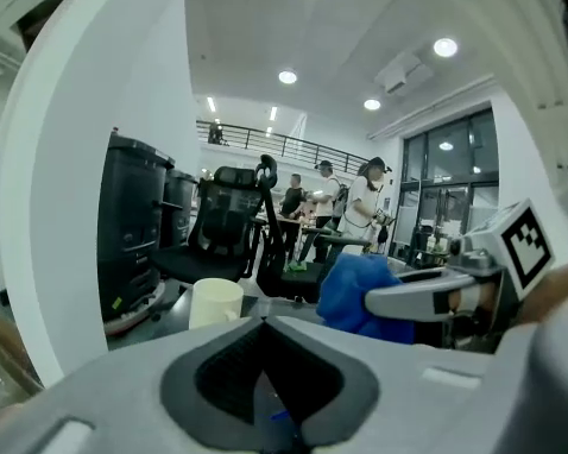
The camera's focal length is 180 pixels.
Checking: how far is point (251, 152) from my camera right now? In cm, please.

The depth is 629.1 centimeters.

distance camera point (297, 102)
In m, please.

Point (297, 102) sits about 5.920 meters away.

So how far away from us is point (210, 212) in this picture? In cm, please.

Maybe 129.6 centimeters.

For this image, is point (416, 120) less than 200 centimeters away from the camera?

No.

